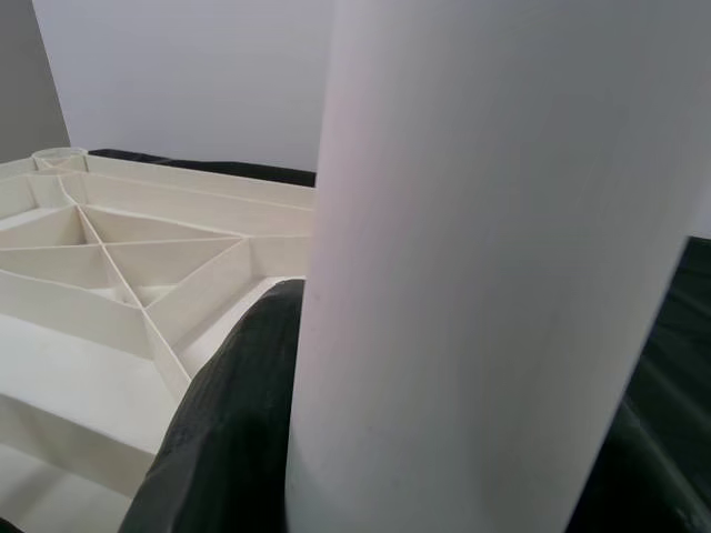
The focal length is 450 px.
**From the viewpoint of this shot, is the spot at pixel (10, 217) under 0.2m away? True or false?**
false

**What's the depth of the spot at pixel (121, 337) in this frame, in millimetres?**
Looks like 279mm.

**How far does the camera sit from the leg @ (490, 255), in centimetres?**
Depth: 5.5cm.

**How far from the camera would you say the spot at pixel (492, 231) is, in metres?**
I'd estimate 0.054m.

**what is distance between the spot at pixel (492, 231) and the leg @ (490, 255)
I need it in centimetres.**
My estimate is 0.3cm.

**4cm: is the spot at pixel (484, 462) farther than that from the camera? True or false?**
true

